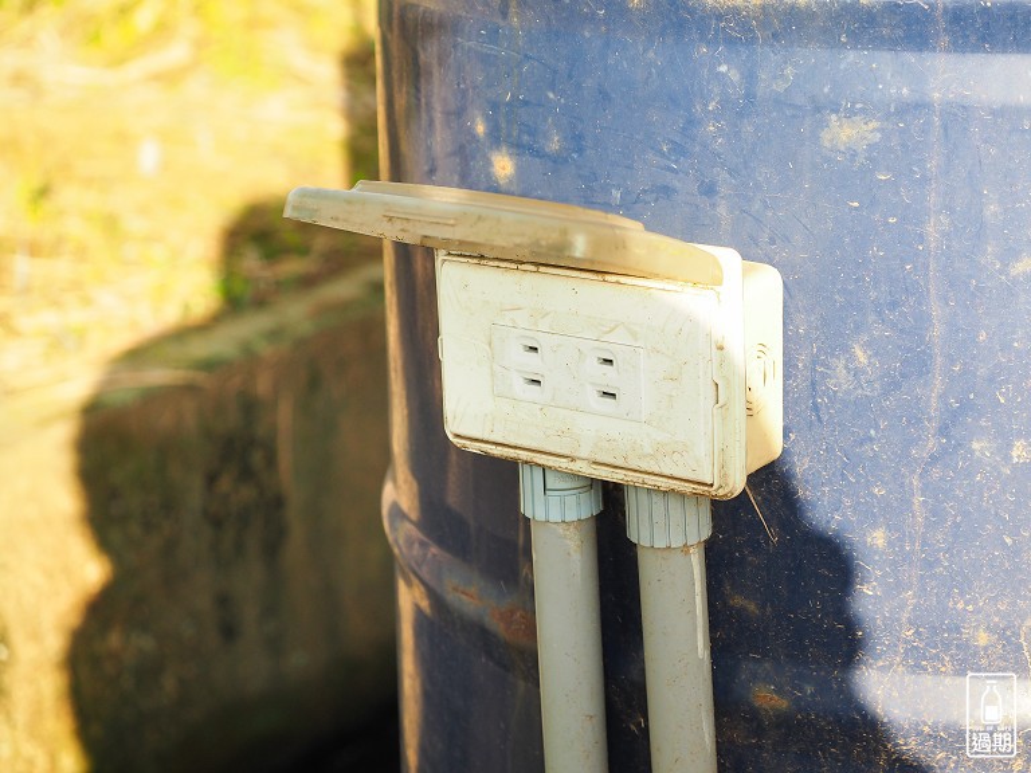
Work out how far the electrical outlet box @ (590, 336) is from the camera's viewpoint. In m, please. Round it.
The camera is 0.87 m from the electrical outlet box @ (590, 336).
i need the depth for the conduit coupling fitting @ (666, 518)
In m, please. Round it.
It's about 0.90 m away.
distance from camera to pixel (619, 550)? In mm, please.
The depth is 957 mm.
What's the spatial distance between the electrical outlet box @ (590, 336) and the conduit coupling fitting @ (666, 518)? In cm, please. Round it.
Roughly 9 cm.
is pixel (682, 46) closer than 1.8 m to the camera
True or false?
True.
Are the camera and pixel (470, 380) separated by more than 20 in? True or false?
True.
